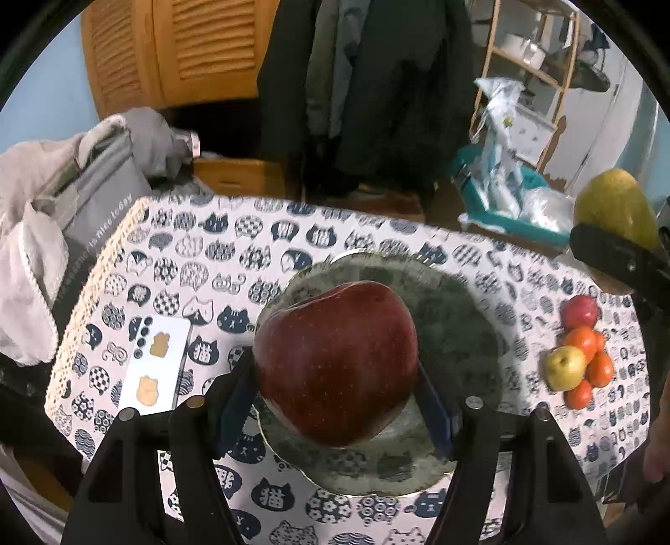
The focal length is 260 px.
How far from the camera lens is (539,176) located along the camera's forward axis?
1.860 ft

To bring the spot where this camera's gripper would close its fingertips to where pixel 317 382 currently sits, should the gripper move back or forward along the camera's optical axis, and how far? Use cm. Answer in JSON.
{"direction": "back", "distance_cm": 5.4}

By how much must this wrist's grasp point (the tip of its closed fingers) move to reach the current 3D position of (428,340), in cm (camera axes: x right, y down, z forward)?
(10.9, 3.1, 14.5)

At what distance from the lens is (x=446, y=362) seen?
0.848 ft

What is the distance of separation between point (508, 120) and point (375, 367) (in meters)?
0.573

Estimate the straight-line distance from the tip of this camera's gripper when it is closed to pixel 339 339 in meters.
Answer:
0.054

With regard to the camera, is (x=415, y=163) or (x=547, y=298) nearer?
(x=547, y=298)

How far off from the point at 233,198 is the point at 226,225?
0.161ft

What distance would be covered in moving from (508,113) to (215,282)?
2.045 feet

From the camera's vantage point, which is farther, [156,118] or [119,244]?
[156,118]

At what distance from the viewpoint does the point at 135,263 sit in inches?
11.49

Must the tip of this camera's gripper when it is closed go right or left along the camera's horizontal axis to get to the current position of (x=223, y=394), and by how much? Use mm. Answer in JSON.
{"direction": "left", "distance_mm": 37}

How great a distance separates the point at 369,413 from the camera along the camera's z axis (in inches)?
3.09

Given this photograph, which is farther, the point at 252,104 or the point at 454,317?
the point at 252,104

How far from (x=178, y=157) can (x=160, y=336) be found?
55.6 centimetres

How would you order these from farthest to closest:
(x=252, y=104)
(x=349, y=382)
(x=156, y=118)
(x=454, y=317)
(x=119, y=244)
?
1. (x=252, y=104)
2. (x=156, y=118)
3. (x=119, y=244)
4. (x=454, y=317)
5. (x=349, y=382)

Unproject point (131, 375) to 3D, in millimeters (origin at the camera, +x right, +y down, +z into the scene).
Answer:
(-232, 105, 213)

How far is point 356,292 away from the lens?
9.5 cm

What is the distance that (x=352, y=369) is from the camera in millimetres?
77

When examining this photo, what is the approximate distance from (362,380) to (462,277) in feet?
0.937

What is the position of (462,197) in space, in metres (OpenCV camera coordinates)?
(0.292, -0.193, 0.507)

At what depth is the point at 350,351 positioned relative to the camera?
0.257 ft

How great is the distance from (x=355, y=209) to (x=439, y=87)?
432mm

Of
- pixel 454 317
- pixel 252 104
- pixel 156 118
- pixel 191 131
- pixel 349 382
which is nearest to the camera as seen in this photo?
pixel 349 382

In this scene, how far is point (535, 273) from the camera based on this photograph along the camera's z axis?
33.1 centimetres

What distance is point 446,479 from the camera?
7.33 inches

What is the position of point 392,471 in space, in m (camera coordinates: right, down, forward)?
(0.057, 0.183, 0.197)
